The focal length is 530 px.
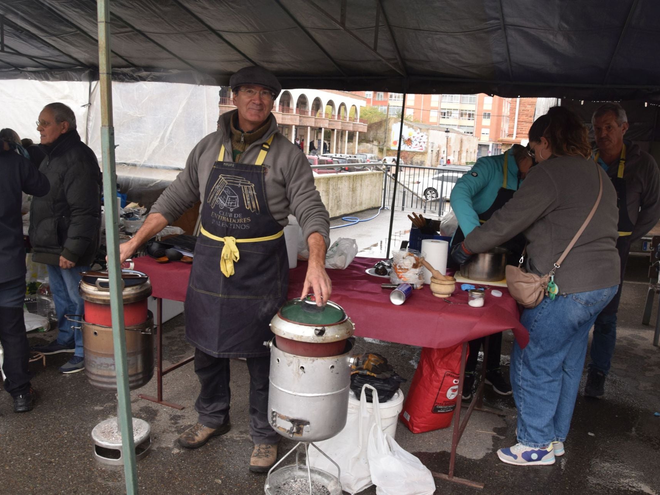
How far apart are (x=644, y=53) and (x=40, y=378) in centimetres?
492

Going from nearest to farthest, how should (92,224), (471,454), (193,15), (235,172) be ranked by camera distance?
(235,172) < (471,454) < (92,224) < (193,15)

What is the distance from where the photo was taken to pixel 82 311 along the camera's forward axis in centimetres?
375

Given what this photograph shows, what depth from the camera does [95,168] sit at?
12.3ft

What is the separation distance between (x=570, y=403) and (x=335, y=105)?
58.5 meters

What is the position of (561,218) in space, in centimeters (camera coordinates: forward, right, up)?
(256, 112, 14)

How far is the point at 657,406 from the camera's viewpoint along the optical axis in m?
3.76

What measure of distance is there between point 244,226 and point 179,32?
3.08 metres

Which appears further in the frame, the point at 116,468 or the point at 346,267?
the point at 346,267

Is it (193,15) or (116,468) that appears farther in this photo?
(193,15)

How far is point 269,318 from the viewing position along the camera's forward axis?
2589 millimetres

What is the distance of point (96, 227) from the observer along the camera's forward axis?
149 inches

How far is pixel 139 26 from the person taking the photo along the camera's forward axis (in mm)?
4733

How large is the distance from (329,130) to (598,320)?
2242 inches

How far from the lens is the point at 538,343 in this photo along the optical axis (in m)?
2.72

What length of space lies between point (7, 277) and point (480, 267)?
270 cm

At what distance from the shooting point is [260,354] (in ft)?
8.55

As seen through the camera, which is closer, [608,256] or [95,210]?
[608,256]

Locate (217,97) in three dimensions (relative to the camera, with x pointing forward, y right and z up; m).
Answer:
(7.06, -1.49, 1.99)

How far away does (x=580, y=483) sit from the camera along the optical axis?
2.79 meters

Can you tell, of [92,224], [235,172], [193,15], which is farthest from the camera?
[193,15]

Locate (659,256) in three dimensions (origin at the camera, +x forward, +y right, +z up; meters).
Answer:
(4.65, 2.91, -0.08)

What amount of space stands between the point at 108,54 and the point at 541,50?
3454mm
